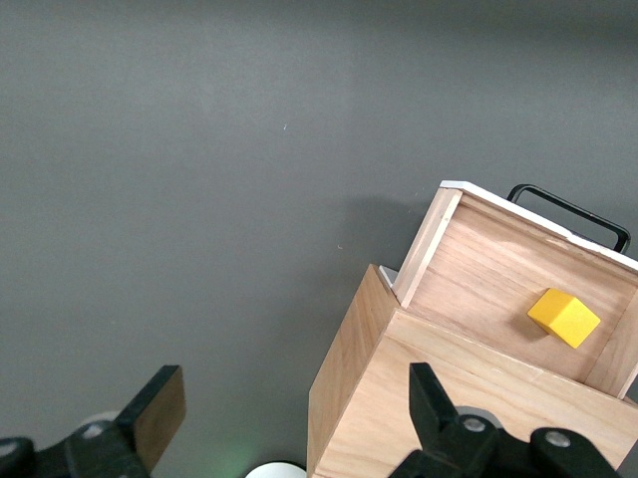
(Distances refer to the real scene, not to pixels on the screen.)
Measured point to point, pixel <587, 71> and pixel <557, 43> are 0.06m apart.
Pixel <173, 128> is at a depth of 0.59m.
The estimated depth of pixel <557, 43> from the camera is 0.57m.
The image puts pixel <378, 376> at a depth of 0.44m.
Pixel <310, 274> and pixel <328, 66> sit about 0.32m from each other.
